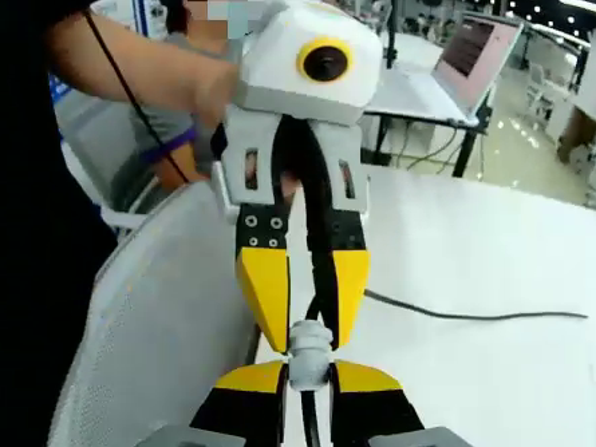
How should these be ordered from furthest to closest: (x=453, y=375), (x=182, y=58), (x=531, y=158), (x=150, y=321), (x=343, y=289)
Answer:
(x=531, y=158) → (x=453, y=375) → (x=150, y=321) → (x=182, y=58) → (x=343, y=289)

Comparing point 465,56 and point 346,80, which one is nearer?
point 346,80

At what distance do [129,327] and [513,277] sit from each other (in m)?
0.566

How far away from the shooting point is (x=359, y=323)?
346mm

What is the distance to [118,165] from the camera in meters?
0.730

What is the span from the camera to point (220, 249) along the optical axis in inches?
13.50

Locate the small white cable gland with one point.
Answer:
(311, 356)

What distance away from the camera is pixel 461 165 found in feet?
2.205

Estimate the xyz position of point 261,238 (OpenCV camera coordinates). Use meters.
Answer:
(-0.016, 0.007, 0.127)

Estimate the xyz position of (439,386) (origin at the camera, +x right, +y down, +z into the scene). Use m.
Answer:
(0.177, 0.202, 0.278)

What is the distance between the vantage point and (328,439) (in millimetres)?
239

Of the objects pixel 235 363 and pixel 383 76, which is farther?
pixel 383 76

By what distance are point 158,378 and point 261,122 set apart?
0.273m

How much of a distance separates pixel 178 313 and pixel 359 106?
27.1cm

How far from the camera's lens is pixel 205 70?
20.5 cm

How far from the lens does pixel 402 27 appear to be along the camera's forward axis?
4032mm

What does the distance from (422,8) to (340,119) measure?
557.3 cm

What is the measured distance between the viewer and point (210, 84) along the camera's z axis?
0.657 ft
